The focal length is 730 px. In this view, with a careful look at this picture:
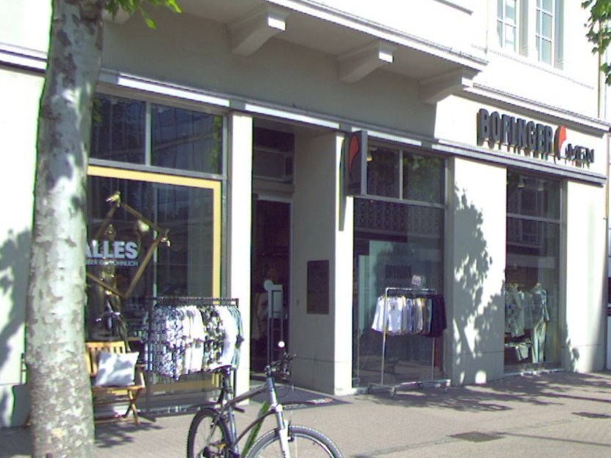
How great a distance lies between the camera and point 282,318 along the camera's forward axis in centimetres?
1212

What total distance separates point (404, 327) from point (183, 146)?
434cm

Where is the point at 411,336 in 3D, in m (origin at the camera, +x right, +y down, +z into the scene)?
(1.77, 1.71, 11.82)

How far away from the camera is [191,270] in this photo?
10616 mm

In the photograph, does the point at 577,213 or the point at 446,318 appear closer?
the point at 446,318

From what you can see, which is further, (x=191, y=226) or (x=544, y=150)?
(x=544, y=150)

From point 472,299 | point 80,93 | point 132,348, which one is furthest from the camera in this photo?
point 472,299

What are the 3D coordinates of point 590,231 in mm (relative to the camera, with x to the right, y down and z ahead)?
(5960, 44, 14729)

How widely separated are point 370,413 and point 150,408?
2741mm

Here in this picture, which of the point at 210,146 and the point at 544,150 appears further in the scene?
the point at 544,150

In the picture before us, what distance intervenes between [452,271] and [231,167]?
4.49 meters

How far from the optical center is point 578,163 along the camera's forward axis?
14.6 metres

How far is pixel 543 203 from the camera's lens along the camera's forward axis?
15.6 metres

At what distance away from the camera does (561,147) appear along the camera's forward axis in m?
14.2

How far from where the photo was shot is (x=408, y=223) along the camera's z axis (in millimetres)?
13156

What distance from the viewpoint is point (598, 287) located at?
48.5 feet

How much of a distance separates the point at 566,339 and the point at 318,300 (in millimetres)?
6014

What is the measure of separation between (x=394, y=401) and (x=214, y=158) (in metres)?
4.13

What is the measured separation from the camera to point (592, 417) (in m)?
8.78

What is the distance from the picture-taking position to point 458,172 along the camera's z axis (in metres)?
12.4

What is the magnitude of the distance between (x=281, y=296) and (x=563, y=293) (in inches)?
225

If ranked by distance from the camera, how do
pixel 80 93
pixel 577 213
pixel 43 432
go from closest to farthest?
pixel 80 93
pixel 43 432
pixel 577 213

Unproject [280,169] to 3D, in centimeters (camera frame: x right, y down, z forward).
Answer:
(-38, -93, 1209)
